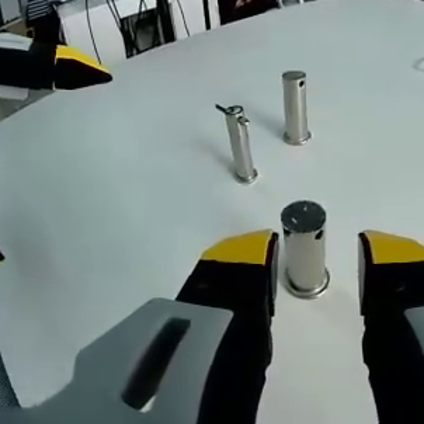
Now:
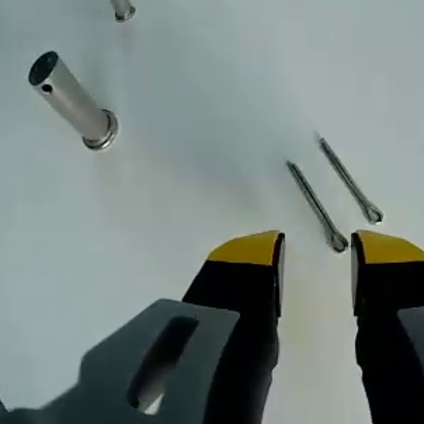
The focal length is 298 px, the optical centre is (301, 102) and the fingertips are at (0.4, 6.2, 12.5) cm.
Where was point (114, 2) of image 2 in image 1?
[239, 163]
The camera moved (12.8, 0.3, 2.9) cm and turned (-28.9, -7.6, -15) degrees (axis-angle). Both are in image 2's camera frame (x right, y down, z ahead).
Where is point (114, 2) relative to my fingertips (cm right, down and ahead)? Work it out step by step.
In image 1: (239, 163)
Lens distortion: too large to triangulate
Depth by eye ≈ 18.3 cm
Right of the camera ≈ -14.1 cm
Down from the camera ≈ -7.6 cm
Offset = (right, down, depth) − fingertips = (-14.1, -7.6, 18.3) − (0.4, 6.2, 12.5) = (-14.5, -13.8, 5.8) cm
Is that point where the fingertips would close? no
